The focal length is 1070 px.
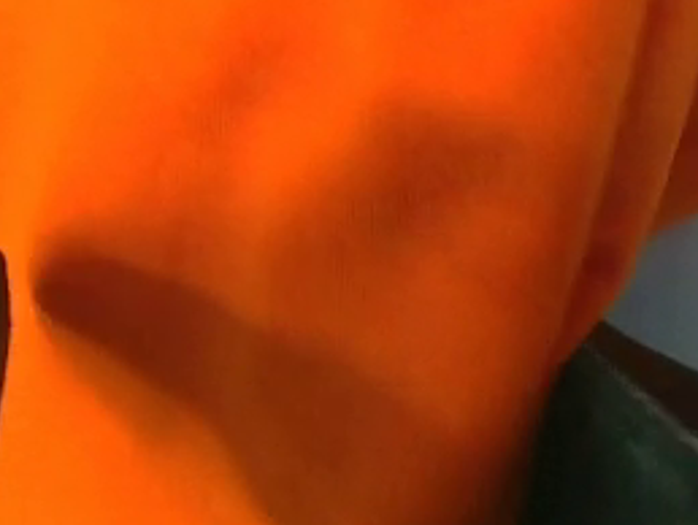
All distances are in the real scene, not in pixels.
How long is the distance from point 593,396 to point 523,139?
0.94 inches

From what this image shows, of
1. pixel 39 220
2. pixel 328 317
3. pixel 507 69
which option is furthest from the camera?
pixel 39 220

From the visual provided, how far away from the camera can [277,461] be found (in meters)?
0.127

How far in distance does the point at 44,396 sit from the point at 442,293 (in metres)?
0.073

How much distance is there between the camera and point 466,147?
10.0 cm

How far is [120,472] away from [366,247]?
6.0cm

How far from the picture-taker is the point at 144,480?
0.478 ft

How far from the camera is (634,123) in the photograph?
0.328 feet

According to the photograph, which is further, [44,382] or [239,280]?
[44,382]

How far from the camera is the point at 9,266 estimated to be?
0.152 m

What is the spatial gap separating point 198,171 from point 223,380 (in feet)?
0.084

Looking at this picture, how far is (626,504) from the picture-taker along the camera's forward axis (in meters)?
0.091

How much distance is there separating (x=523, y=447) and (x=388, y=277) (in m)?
0.023

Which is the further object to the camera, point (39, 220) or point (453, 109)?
point (39, 220)

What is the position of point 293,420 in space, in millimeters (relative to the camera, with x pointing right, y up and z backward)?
(-7, -18, -124)

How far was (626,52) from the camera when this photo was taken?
0.095 metres

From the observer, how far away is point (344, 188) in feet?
0.357

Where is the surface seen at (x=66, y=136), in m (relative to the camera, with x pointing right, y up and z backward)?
(-0.037, 0.016, -0.136)

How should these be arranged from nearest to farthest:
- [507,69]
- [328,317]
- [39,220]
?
1. [507,69]
2. [328,317]
3. [39,220]

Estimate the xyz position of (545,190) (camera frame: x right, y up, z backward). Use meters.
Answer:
(0.018, 0.007, -0.099)

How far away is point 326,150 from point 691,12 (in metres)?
0.037

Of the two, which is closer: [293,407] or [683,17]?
[683,17]

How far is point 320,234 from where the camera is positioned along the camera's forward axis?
113 millimetres
